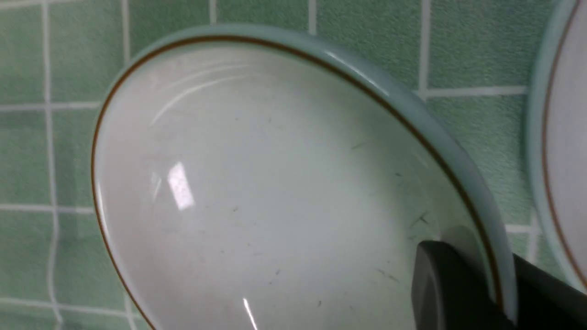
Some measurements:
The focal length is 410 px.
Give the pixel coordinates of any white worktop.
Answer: No white worktop in view.
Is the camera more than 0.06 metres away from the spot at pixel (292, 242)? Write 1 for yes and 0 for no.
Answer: 1
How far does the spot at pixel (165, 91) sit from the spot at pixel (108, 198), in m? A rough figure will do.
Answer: 0.05 metres.
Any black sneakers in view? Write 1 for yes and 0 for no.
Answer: 0
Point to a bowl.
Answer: (257, 192)
